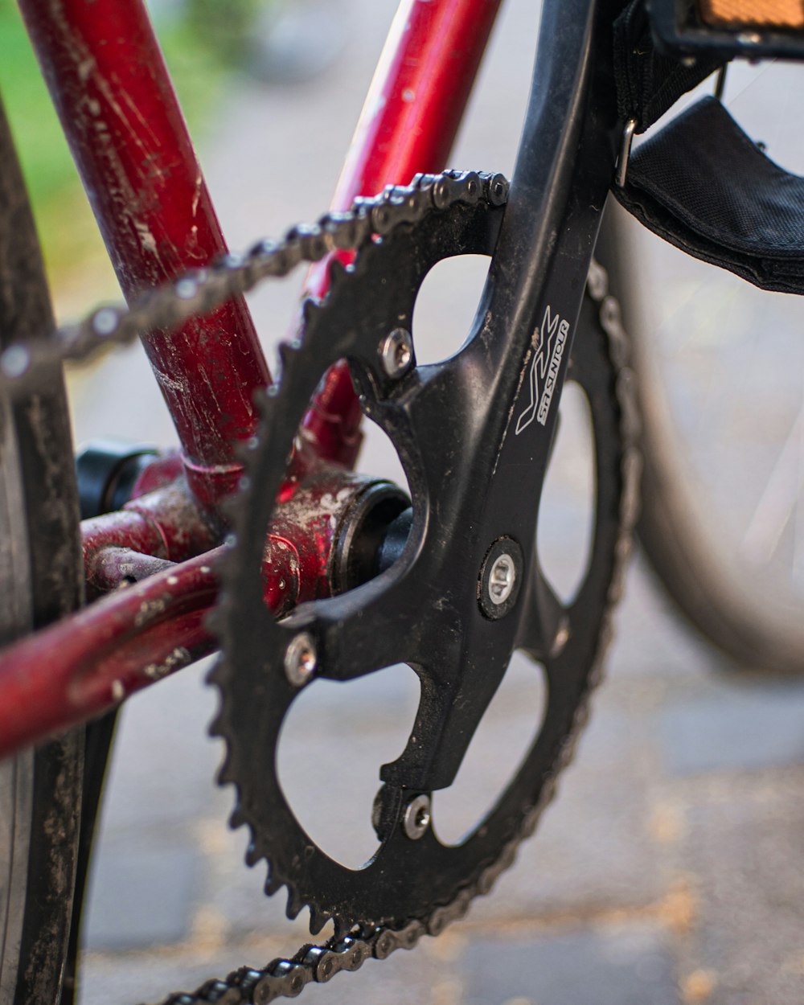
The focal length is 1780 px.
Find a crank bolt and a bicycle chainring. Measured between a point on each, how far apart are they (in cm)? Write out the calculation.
Crank bolt: at (499, 578), depth ~ 47.5 cm
Bicycle chainring: at (416, 591), depth ~ 45.2 cm
Offset in the image plane ~ 2.3 cm
Depth offset = 47.5 - 45.2 = 2.3 cm
Straight-line distance = sqrt(offset in the image plane**2 + depth offset**2) = sqrt(2.3**2 + 2.3**2) = 3.3 cm
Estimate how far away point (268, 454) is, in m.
0.40
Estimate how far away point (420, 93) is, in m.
0.52
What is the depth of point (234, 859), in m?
0.71
